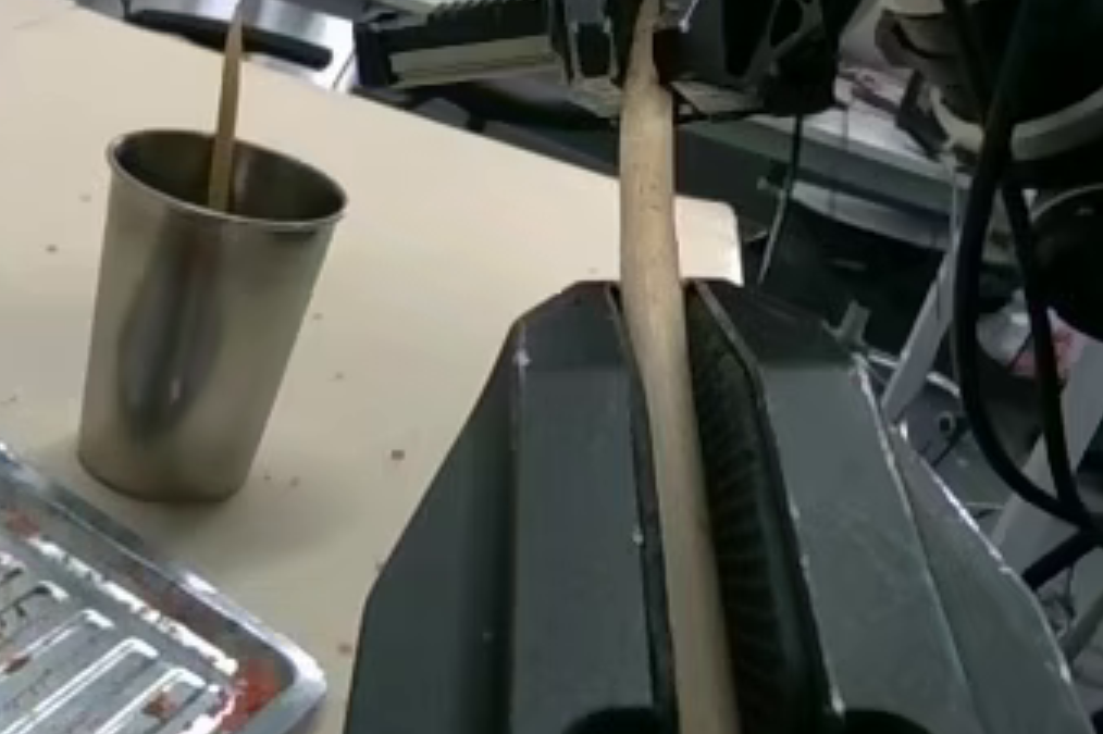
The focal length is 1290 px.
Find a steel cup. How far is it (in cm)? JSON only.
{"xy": [203, 305], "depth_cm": 32.6}
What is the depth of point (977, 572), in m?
0.065
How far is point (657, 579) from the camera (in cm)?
6.3
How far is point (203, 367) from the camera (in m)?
0.334
